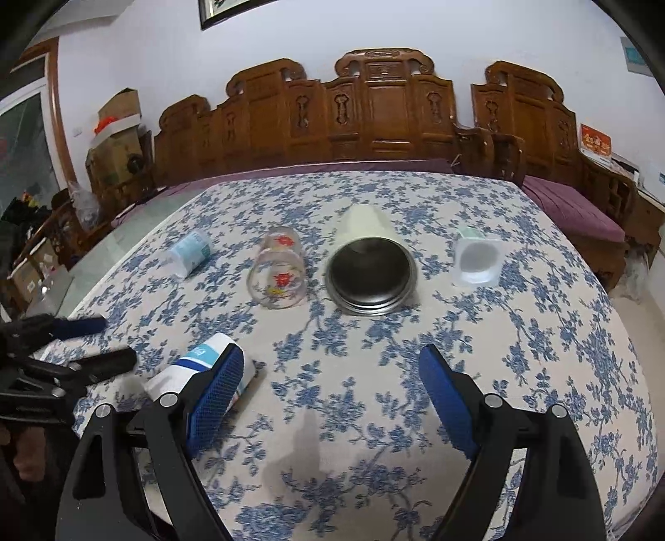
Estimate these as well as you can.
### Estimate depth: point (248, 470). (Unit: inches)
5.9 in

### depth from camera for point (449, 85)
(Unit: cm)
90.8 cm

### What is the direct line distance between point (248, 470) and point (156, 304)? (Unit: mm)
287 mm

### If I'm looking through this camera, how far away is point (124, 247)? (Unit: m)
0.535 m

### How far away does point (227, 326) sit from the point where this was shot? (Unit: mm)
275 mm

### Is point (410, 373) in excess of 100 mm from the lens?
yes

